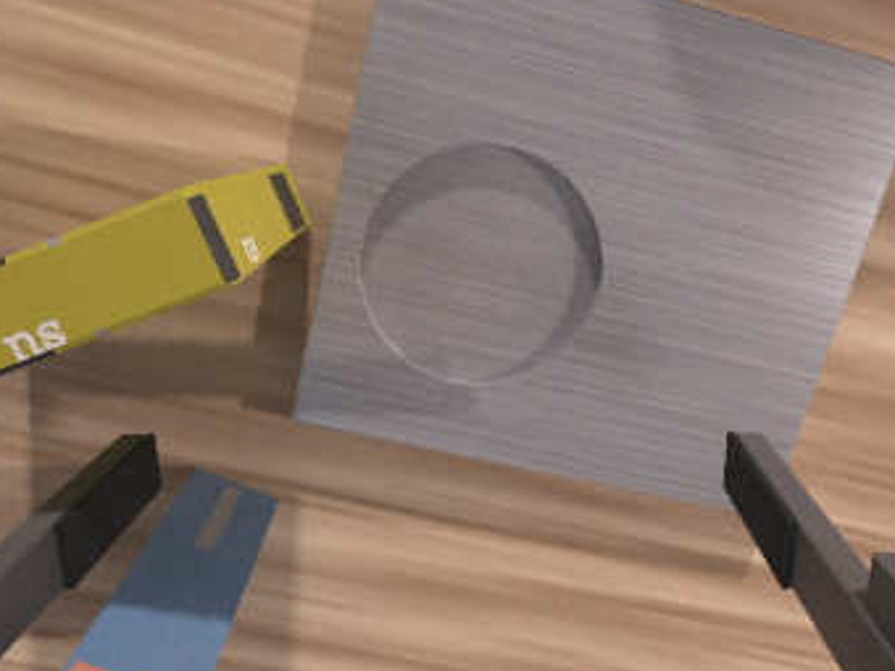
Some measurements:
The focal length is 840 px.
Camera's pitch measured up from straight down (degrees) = 13°
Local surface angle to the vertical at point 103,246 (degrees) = 90°
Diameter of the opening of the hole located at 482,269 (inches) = 1.8 in
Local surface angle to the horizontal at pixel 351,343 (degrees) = 0°
